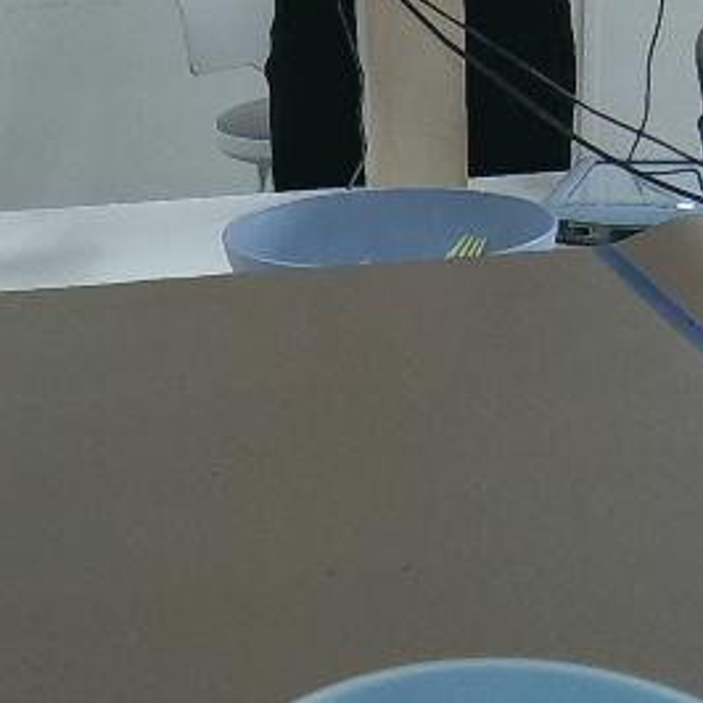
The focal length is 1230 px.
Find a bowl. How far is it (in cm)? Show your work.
Pixel: (376, 223)
Opposite edges: (222, 236), (547, 213)
Span in the image = √((547 - 222)² + (236 - 213)²) = 326 px
Actual span ≈ 19.7 cm
Distance from the camera = focal length × actual span / span in the image = 1230 × 19.7 / 326 = 74.3 cm
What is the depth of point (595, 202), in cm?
104.1
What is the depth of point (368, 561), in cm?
35.2
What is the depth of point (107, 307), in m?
0.58
